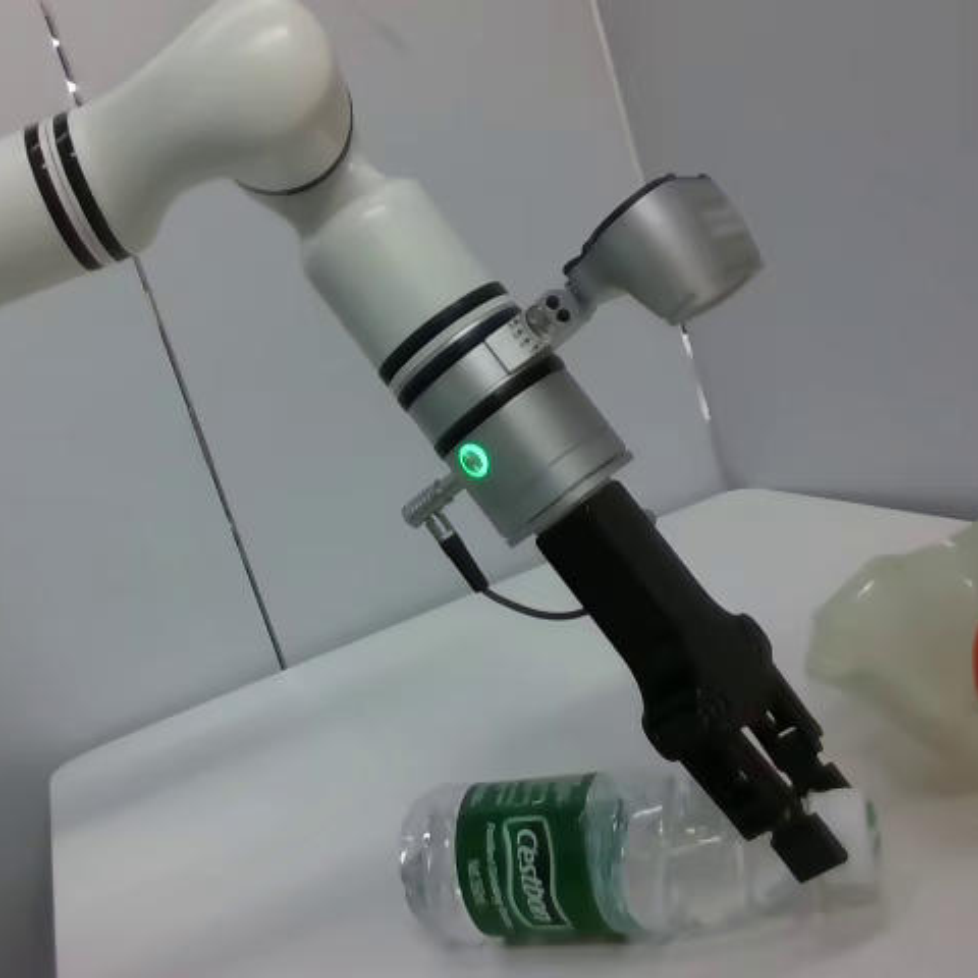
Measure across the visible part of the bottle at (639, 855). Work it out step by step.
True size: about 19.1 cm
Edges: (401, 870), (879, 841)
Size in pixels = sqrt((879 - 401)^2 + (870 - 841)^2) = 479 px
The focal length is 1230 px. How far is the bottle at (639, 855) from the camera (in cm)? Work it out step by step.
Depth = focal length * true size / size in pixels = 1230 * 19.1 / 479 = 49.0 cm
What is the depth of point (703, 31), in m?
0.87
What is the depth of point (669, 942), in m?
0.46
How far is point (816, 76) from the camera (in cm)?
78.8
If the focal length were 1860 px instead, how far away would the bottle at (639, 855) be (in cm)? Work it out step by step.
Depth = focal length * true size / size in pixels = 1860 * 19.1 / 479 = 74.2 cm
